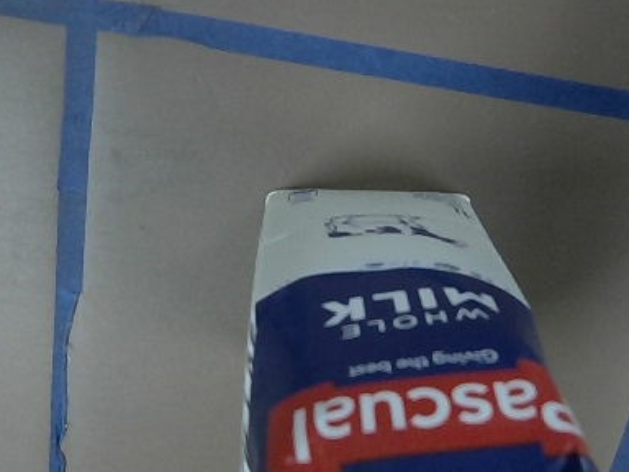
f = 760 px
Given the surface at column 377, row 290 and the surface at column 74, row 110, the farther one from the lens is the surface at column 74, row 110.
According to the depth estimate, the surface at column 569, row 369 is 11.9 inches from the camera.
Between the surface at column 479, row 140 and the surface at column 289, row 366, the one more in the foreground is the surface at column 289, row 366.
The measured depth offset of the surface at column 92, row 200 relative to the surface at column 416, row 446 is 6.4 inches.
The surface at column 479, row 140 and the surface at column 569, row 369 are 4.1 inches apart.
